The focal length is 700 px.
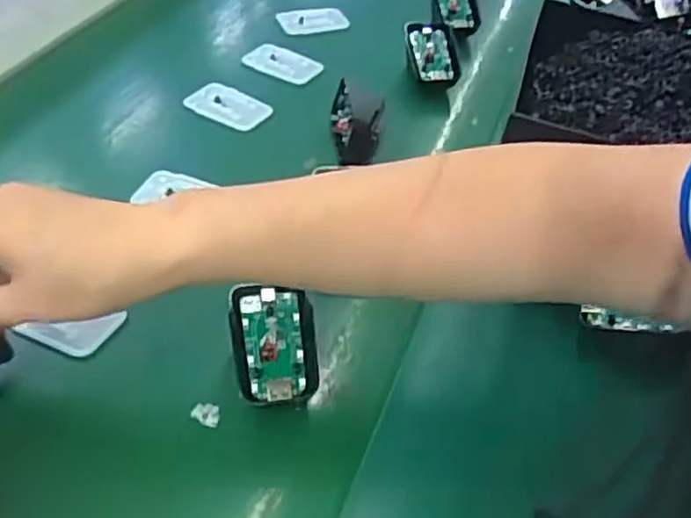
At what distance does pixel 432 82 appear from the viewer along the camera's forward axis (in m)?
0.62

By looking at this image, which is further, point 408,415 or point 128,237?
point 408,415

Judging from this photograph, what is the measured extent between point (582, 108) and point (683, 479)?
24.5 cm

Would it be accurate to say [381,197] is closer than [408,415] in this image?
Yes

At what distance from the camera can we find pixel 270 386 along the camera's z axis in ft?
1.21

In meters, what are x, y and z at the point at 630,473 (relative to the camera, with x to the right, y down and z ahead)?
(0.150, 0.113, 0.369)

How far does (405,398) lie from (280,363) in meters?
0.08

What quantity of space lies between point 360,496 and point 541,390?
0.394 ft

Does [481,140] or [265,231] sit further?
[481,140]

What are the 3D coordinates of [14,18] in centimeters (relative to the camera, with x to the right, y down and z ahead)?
(-31.7, -23.1, 67.5)

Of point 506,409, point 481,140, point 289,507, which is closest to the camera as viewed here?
point 289,507

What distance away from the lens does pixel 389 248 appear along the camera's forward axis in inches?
12.29

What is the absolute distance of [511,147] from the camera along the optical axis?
1.051 feet

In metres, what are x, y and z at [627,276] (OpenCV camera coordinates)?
(0.121, 0.007, 0.303)

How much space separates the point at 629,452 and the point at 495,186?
173mm

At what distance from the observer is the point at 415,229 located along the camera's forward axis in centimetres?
30.9

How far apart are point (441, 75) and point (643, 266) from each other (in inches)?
14.35

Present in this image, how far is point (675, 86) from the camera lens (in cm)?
49.2

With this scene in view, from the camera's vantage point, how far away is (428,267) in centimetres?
31.6

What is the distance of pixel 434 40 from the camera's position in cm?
64.1

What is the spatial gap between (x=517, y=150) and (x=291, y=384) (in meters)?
0.17

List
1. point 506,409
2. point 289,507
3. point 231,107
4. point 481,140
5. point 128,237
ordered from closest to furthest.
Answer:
1. point 128,237
2. point 289,507
3. point 506,409
4. point 231,107
5. point 481,140

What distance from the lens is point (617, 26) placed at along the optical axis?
0.55 m
